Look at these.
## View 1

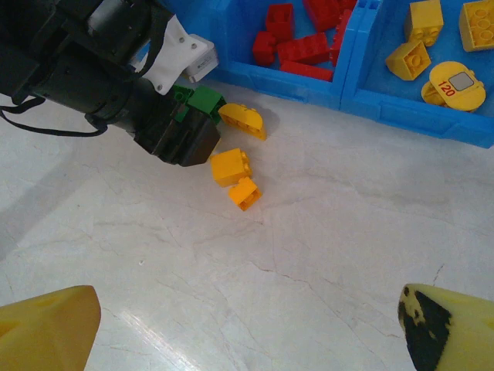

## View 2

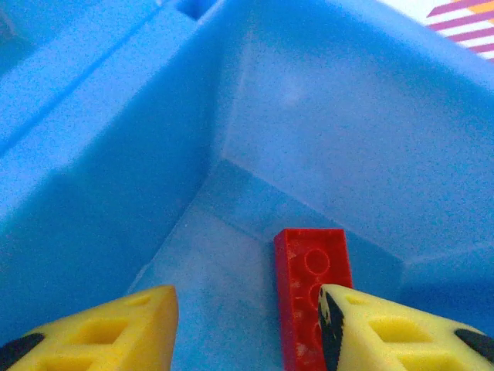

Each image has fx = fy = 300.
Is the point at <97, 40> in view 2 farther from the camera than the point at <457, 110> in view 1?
no
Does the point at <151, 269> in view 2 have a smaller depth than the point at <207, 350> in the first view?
yes
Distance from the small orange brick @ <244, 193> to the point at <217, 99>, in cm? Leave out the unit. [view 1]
13.4
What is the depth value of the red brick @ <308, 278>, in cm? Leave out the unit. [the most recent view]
14.1
